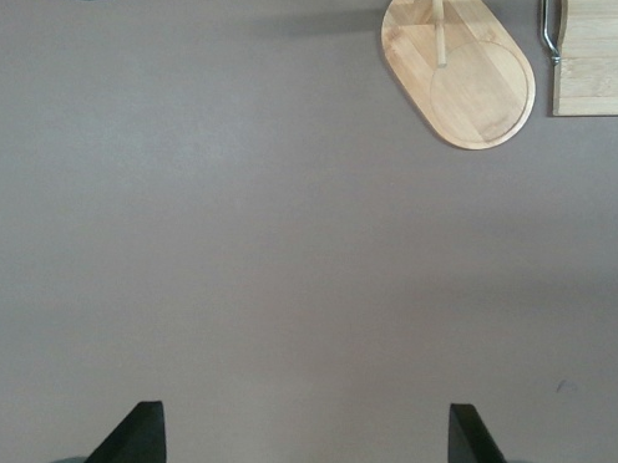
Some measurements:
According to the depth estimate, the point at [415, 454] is 65.2 cm from the camera.
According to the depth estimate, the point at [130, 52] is 60.8 cm from the camera.
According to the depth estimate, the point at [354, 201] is 61.4 cm from the camera.
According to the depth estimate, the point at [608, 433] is 63.1 cm from the camera.
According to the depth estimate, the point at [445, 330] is 62.7 cm from the camera.
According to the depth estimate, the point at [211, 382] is 65.6 cm from the camera.
